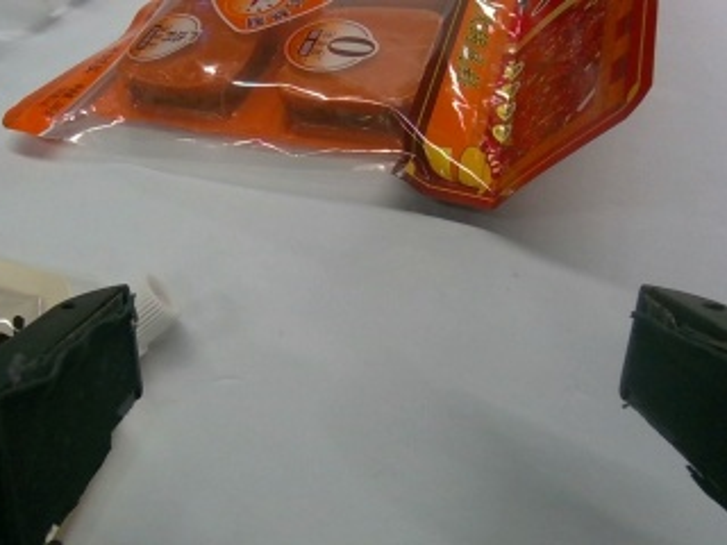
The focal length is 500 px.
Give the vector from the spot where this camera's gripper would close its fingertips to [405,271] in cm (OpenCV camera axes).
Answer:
(1.1, -0.7, 4.5)

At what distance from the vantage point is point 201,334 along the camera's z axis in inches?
5.93

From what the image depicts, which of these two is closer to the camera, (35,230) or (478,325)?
(478,325)

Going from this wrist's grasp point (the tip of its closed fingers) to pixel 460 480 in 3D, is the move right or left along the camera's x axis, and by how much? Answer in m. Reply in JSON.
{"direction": "right", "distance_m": 0.021}

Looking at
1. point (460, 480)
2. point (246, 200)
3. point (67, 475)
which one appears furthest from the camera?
point (246, 200)

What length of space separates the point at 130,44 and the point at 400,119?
139 millimetres

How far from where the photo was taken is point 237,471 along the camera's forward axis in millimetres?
127

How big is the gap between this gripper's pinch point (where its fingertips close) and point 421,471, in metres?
0.046

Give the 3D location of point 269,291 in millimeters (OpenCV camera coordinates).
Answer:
(-30, 6, 158)

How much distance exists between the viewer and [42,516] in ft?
0.193

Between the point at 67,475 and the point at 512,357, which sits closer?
the point at 67,475

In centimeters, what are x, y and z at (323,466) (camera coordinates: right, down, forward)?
(-1.0, 5.0, 12.6)

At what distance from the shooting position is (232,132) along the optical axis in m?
0.199

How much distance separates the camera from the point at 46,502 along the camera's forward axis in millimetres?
60

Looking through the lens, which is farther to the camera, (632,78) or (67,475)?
(632,78)

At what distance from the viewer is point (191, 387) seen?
0.462 feet

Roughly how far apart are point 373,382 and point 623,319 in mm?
72

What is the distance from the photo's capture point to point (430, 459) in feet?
0.408

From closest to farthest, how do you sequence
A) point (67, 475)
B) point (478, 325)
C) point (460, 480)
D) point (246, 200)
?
point (67, 475)
point (460, 480)
point (478, 325)
point (246, 200)

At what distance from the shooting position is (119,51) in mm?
226

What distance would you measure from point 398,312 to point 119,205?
12.0 cm

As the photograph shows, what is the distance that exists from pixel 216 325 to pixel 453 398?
74mm

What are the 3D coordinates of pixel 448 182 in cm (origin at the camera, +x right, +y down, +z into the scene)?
(2.8, -3.0, 16.5)

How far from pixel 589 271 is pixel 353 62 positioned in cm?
11.4

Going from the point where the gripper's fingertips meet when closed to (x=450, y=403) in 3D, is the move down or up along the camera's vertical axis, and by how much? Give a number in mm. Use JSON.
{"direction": "down", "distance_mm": 28}

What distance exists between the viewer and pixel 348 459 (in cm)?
12.6
